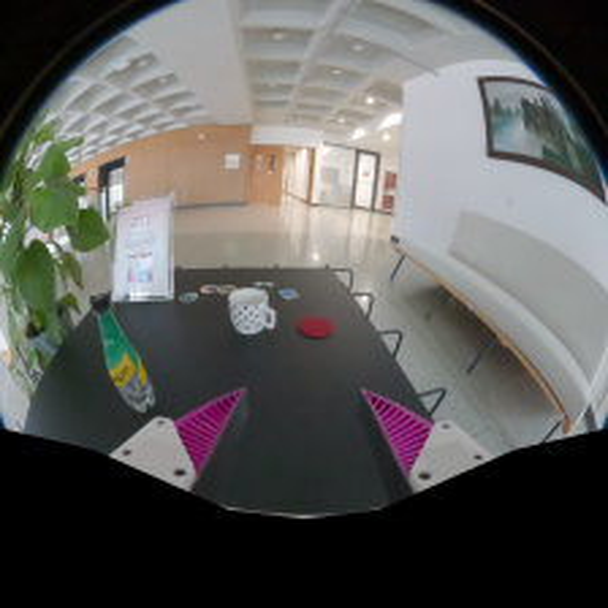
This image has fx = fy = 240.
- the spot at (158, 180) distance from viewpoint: 5.840 metres.
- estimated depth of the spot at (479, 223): 1.521 metres.
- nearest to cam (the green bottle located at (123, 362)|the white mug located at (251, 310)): The green bottle.
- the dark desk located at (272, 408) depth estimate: 0.367 metres.
